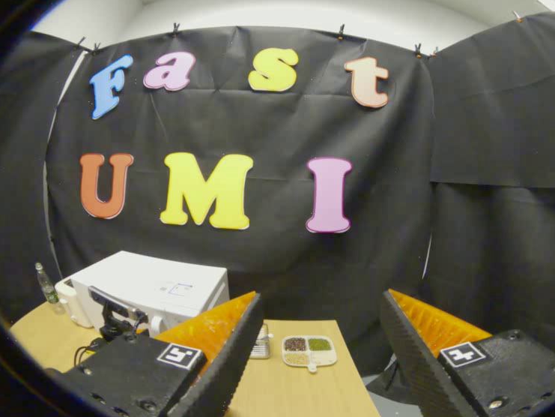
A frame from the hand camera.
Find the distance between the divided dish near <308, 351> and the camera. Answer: 24.1 inches.
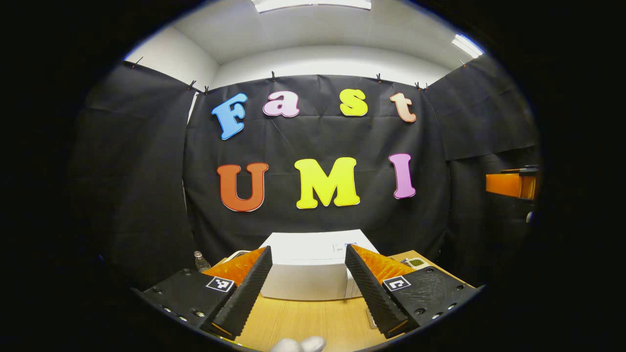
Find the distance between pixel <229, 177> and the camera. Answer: 29.4 inches.
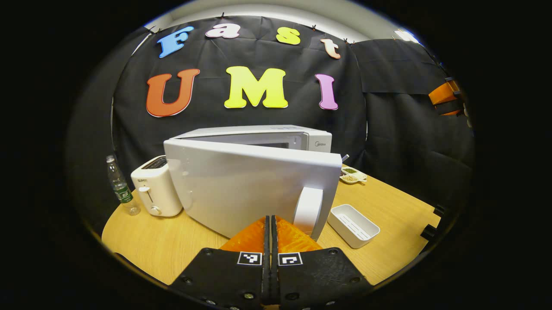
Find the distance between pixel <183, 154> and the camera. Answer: 7.3 inches.
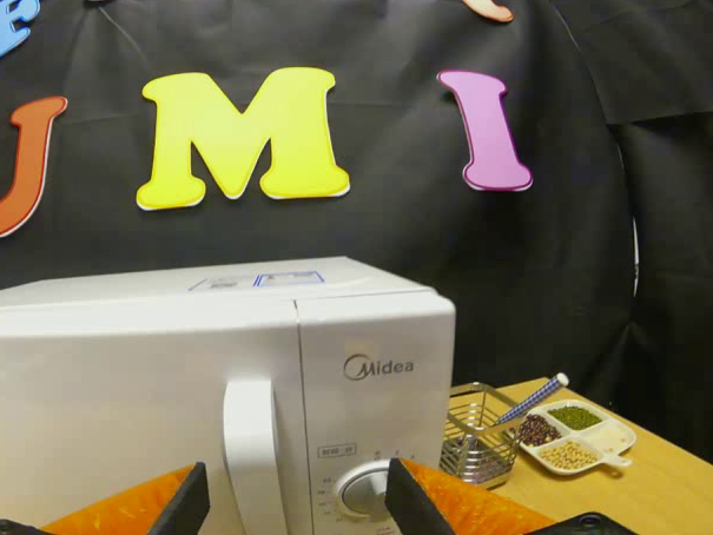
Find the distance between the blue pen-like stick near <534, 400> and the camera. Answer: 11.1 inches.
